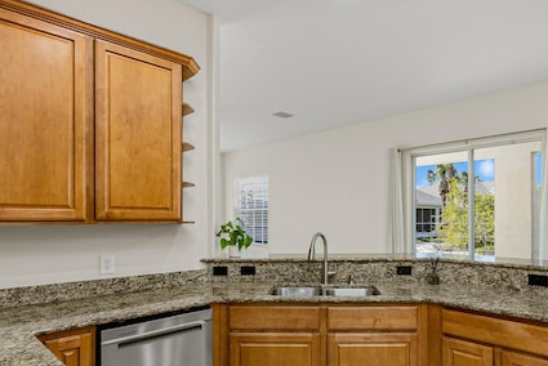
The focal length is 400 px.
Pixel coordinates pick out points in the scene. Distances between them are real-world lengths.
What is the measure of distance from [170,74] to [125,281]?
1.31 m

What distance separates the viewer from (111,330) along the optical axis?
1919mm

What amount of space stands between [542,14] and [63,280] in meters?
3.64

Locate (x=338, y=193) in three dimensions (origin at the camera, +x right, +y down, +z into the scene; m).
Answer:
(1.08, 0.19, 6.58)

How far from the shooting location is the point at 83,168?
225cm

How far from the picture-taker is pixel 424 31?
10.5 ft

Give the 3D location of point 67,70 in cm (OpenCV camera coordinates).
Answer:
(-103, -56, 225)

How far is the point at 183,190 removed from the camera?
2.93m

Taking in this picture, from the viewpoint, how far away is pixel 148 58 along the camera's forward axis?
253cm

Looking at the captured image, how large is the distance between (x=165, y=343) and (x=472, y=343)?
1.60 metres

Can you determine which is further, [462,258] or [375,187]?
[375,187]

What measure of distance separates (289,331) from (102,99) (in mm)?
1641

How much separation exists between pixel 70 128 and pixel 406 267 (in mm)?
2250

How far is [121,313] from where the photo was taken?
6.53ft

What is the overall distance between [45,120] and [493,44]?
3.34 metres

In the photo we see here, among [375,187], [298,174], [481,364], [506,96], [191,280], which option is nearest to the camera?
[481,364]

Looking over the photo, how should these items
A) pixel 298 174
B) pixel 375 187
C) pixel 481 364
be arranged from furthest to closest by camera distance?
pixel 298 174, pixel 375 187, pixel 481 364

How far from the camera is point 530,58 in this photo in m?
3.61

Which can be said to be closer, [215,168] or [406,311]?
[406,311]

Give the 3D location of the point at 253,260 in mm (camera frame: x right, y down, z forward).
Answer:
(-137, 559, 2866)

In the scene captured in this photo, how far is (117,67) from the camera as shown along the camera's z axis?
2.42 metres

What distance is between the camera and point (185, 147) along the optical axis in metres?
2.78

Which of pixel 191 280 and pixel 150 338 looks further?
pixel 191 280
